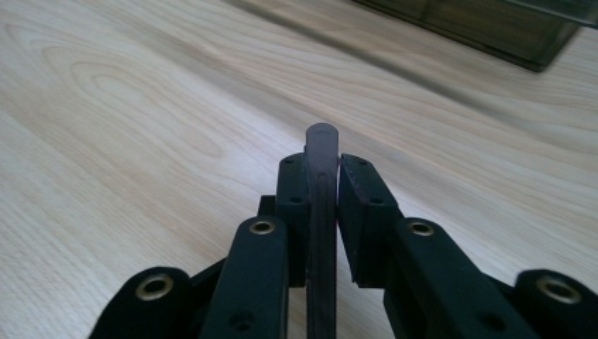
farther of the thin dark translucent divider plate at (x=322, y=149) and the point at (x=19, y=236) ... the point at (x=19, y=236)
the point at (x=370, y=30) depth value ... 210 mm
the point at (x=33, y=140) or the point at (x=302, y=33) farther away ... the point at (x=302, y=33)
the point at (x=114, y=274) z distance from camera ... 121 mm
